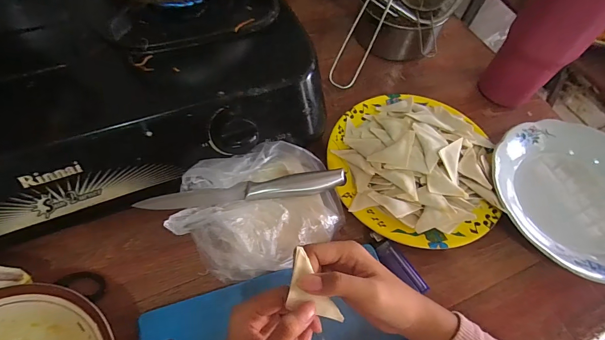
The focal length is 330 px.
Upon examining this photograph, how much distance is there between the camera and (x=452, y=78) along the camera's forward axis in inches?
20.47

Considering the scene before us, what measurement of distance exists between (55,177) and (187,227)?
0.425ft

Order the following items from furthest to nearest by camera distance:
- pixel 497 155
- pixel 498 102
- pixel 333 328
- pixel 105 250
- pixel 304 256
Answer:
pixel 498 102 > pixel 497 155 > pixel 105 250 > pixel 333 328 > pixel 304 256

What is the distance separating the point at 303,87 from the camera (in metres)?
0.391

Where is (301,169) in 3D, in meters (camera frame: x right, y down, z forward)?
(-0.001, -0.001, 0.401)

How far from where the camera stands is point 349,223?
37.8cm

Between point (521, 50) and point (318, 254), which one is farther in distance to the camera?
point (521, 50)

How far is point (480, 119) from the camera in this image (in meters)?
0.471

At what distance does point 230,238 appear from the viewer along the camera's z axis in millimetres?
327

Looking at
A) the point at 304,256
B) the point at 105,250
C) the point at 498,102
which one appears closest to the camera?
the point at 304,256

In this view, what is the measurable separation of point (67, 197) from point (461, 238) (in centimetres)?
40.8

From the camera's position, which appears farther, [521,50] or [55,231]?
[521,50]

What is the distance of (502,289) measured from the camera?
356mm

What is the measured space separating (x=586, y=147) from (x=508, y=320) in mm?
253

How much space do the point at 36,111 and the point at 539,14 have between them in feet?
1.998

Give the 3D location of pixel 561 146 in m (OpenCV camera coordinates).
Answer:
(0.334, -0.030, 0.425)

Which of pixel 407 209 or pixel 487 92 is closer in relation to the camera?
pixel 407 209

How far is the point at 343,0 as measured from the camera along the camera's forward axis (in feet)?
1.992

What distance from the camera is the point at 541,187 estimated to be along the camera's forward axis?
44.0 centimetres

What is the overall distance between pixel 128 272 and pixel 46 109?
0.230m

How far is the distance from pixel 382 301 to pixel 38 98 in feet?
1.465

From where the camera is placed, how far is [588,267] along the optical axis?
33.9 centimetres

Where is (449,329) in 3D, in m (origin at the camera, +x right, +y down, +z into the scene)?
(0.120, 0.130, 0.269)
